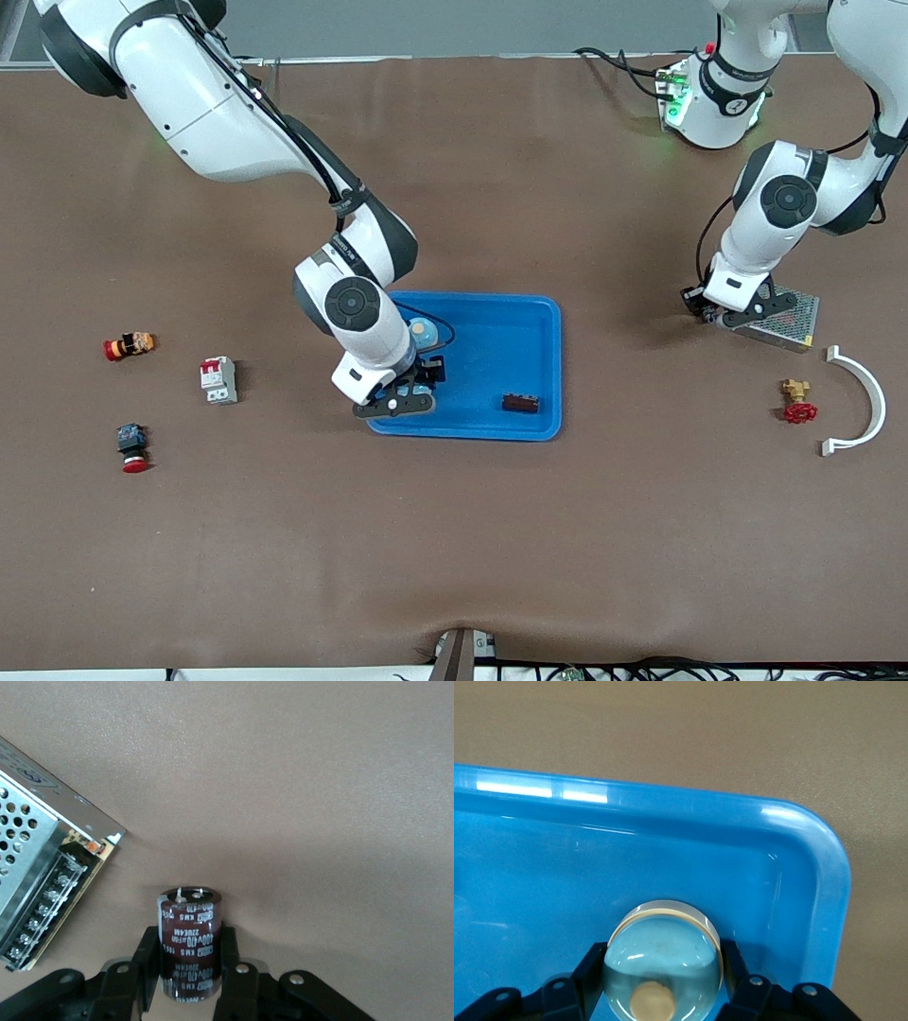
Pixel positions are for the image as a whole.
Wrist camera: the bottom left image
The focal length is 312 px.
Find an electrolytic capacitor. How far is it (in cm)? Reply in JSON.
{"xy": [189, 919], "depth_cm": 13.6}
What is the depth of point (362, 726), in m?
0.143
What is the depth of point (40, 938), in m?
0.152
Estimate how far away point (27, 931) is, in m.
0.149
